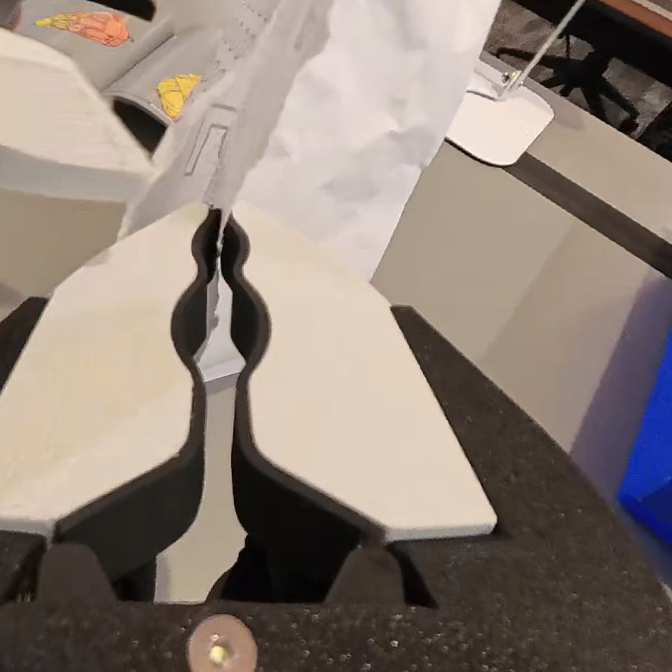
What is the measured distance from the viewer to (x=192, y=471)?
7.2 centimetres

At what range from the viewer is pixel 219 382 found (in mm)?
270

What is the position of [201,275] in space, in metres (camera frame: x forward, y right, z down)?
(0.099, -0.024, -0.011)

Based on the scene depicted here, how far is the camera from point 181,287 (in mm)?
96

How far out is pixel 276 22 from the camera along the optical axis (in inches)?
3.66

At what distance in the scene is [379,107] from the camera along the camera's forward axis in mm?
141

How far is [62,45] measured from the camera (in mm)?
318

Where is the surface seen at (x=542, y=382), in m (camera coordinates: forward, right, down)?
(0.358, 0.107, 0.021)

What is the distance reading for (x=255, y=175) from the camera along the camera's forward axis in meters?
0.131

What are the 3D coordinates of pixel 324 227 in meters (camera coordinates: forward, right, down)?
(0.155, -0.004, -0.030)

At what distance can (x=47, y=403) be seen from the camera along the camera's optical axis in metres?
0.073

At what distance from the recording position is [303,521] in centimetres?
7.4

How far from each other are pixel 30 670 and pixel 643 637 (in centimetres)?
5.7
